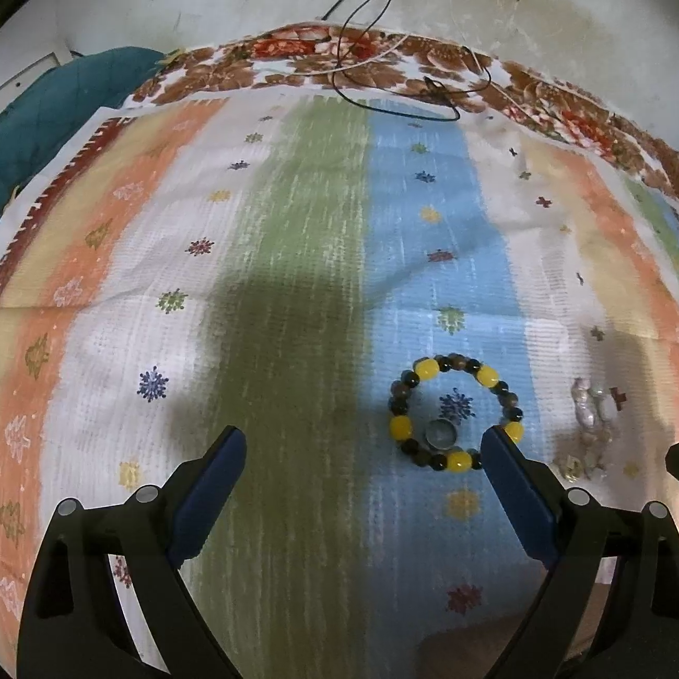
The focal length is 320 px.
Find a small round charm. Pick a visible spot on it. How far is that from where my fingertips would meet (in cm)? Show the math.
Where the fingertips would meet: pixel (362, 428), depth ≈ 13.1 cm
Small round charm: pixel (441, 434), depth ≈ 17.6 cm
Ahead = object depth - fingertip depth = 17.6 - 13.1 = 4.5 cm
Right of the fingertips ≈ 4.5 cm
Down from the fingertips ≈ 1.7 cm
Total distance = √(ahead² + right² + down²) = √(4.5² + 4.5² + 1.7²) = 6.6 cm
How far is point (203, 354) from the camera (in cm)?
18.0
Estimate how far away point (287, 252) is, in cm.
22.5
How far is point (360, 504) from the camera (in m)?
0.153
